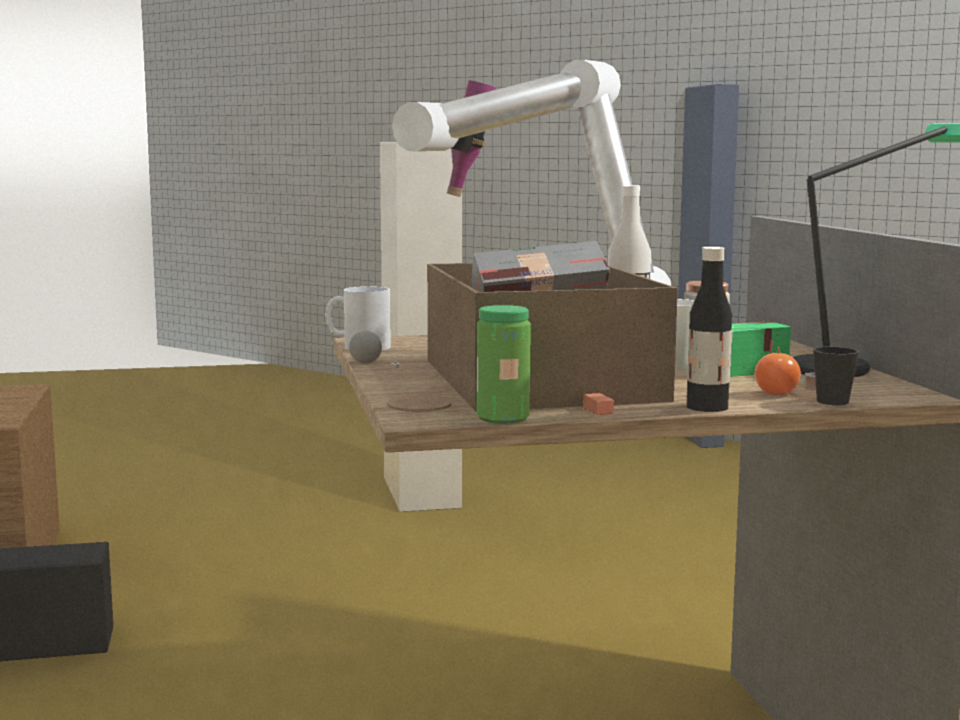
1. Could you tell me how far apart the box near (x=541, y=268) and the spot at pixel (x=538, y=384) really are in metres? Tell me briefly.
Best guess: 0.20 metres.
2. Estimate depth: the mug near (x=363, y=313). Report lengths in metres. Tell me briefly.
Roughly 2.14 metres from the viewpoint.
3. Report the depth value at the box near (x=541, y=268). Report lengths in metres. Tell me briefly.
Maybe 1.79 metres.
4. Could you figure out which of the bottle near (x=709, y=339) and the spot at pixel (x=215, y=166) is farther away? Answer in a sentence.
The spot at pixel (x=215, y=166) lies farther out.
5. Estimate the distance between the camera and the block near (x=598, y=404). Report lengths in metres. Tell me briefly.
Maybe 1.65 metres.
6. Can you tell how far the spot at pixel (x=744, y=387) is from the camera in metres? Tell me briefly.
About 1.84 metres.
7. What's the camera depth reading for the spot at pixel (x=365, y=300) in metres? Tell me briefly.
Depth: 2.13 metres.
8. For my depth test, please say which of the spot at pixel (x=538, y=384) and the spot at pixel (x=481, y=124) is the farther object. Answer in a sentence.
The spot at pixel (x=481, y=124) is the farther one.
